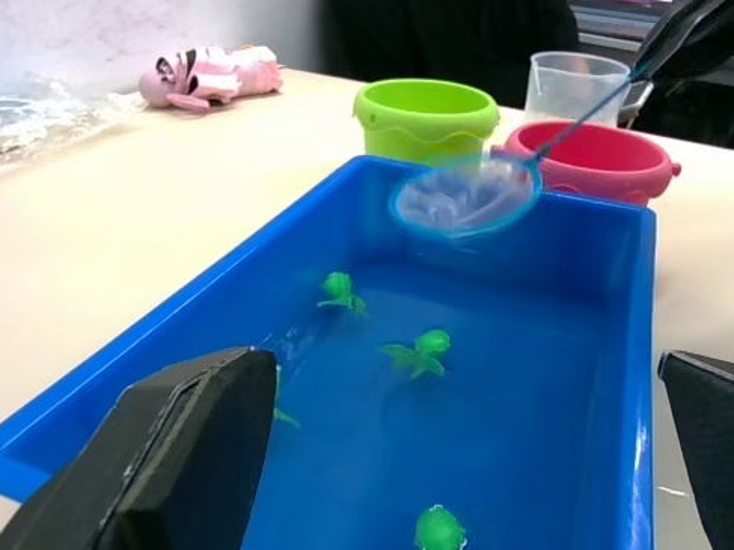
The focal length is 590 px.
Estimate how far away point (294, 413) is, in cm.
26.6
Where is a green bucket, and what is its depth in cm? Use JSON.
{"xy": [415, 133], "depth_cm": 40.9}
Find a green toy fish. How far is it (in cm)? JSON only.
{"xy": [431, 344], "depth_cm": 29.8}
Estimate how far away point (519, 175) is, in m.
0.305
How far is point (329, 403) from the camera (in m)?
0.271
